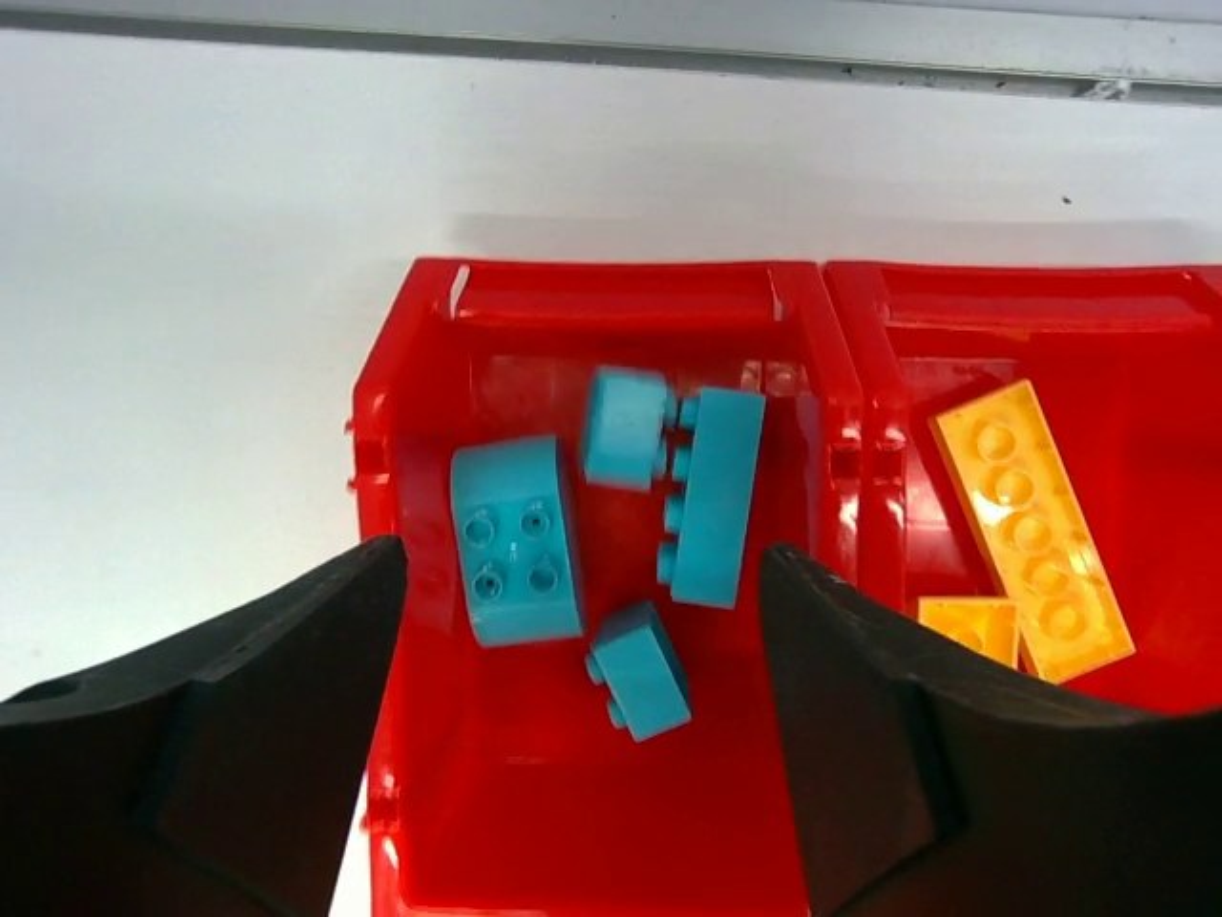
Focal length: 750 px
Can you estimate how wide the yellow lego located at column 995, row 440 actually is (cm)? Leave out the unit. 3
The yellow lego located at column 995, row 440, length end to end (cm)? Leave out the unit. 9
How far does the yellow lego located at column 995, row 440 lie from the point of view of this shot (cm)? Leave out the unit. 23
